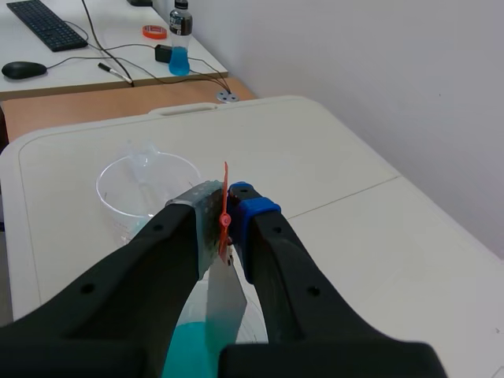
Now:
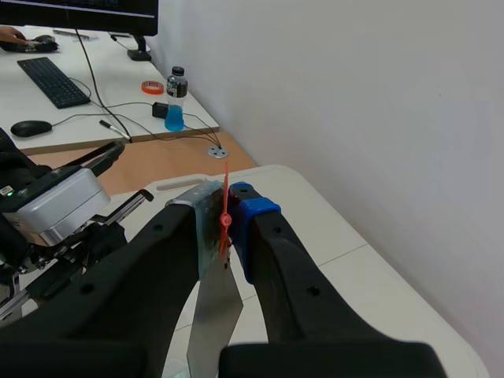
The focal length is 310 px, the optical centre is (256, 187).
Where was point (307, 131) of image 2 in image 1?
[326, 64]
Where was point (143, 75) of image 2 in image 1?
[144, 19]
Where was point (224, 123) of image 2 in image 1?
[232, 68]
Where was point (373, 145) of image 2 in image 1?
[405, 70]
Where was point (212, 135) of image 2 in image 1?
[220, 79]
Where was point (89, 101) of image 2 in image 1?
[86, 45]
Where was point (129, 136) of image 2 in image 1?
[131, 80]
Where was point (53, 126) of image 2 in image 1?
[48, 68]
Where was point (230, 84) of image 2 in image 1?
[239, 21]
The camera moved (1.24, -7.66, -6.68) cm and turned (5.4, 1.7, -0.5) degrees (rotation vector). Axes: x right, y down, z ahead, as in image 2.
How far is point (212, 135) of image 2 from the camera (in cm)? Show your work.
Same point in image 1: (220, 79)
Lens distortion: small
With the camera's turn undone = (220, 79) rotated by (-5.4, -1.7, 0.5) degrees = (213, 110)
Disparity in y = 110 - 135 = -25 px
Pixels from centre = 110 - 187 = -77 px
Depth = (focal length * move down - pixels from centre * move ahead) / disparity = (310 * (-7.66) - (-77) * (-6.68)) / (-25) = (-2374.6 - 514.36) / (-25) = -2888.96 / (-25) = 115.6 cm
